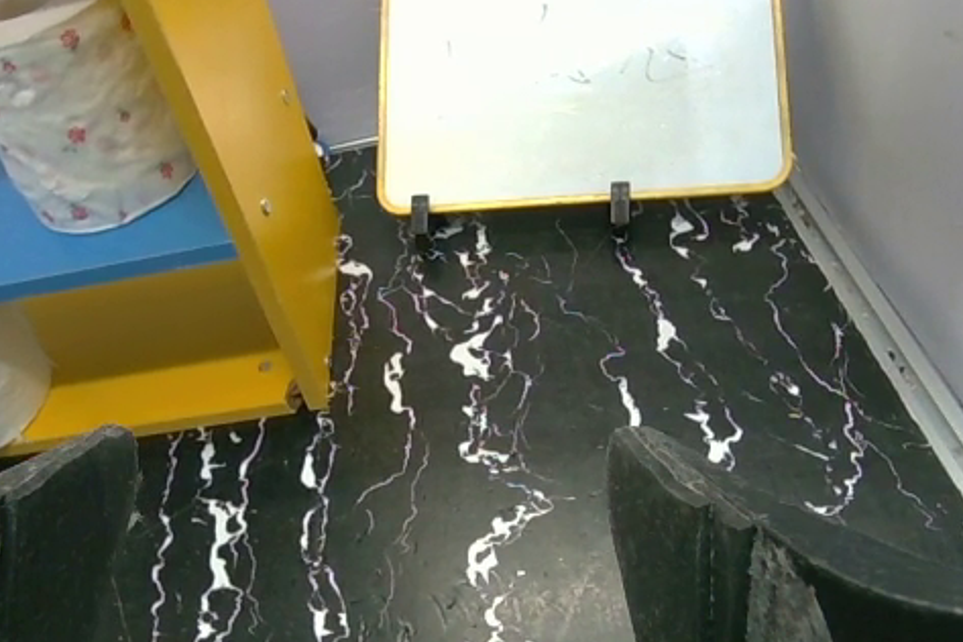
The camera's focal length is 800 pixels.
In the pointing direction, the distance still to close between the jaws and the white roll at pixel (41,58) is 10.9 in.
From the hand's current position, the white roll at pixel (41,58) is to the left.
